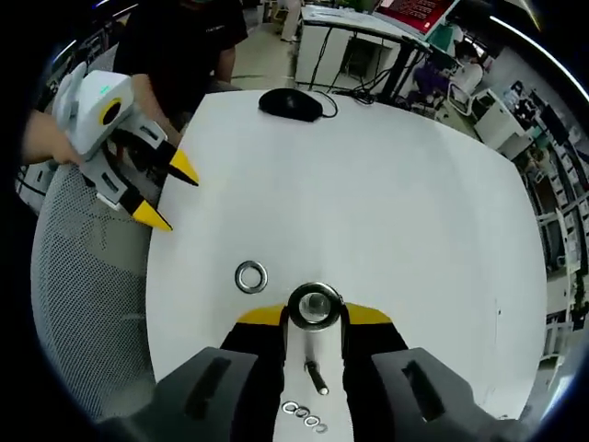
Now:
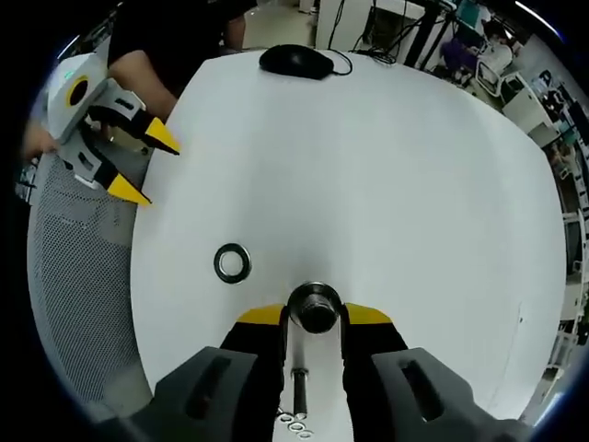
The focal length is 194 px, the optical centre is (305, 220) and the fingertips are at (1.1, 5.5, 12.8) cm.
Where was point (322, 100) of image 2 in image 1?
[314, 141]
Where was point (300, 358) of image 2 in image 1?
[311, 353]
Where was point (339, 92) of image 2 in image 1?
[327, 134]
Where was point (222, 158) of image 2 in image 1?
[235, 190]
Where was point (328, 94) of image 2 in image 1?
[318, 135]
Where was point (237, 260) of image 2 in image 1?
[256, 274]
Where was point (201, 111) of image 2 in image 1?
[210, 146]
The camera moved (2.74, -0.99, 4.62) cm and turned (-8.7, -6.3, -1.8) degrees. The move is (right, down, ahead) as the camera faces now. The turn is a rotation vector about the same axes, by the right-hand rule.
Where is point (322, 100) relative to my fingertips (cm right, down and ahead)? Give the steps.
Match in image 1: (314, 141)
Lens distortion: noticeable, but triangulation still works here
With the camera's turn undone = (314, 141) rotated by (8.7, 6.3, 1.8) degrees = (340, 103)
Shift in x = 340 - 322 = 18 px
Pixels from centre = 340 - 305 = 35 px
Depth = (focal length * move right - pixels from centre * move ahead) / shift = (194 * 2.74 - 35 * 4.62) / 18 = (531.56 - 161.7) / 18 = 369.86 / 18 = 20.5 cm
Right of the camera ~ 2.1 cm
Down from the camera ~ -14.6 cm
Offset = (right, down, depth) - fingertips = (2.1, -14.6, 20.5) - (1.1, 5.5, 12.8) = (1.0, -20.1, 7.7) cm
Would the fingertips close on that exact spot? no
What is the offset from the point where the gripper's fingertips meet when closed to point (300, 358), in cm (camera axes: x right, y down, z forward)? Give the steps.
Match in image 1: (311, 353)
Lens distortion: noticeable, but triangulation still works here
With the camera's turn undone = (311, 353) rotated by (8.7, 6.3, 1.8) degrees = (328, 315)
Shift in y = 315 - 358 = -43 px
Pixels from centre = 315 - 220 = 95 px
Depth = (focal length * move down - pixels from centre * move ahead) / shift = (194 * (-0.99) - 95 * 4.62) / (-43) = (-192.06 - 438.9) / (-43) = -630.96 / (-43) = 14.7 cm
Right of the camera ~ -0.5 cm
Down from the camera ~ 12.8 cm
Offset = (right, down, depth) - fingertips = (-0.5, 12.8, 14.7) - (1.1, 5.5, 12.8) = (-1.6, 7.3, 1.9) cm
Would the fingertips close on that exact spot? no
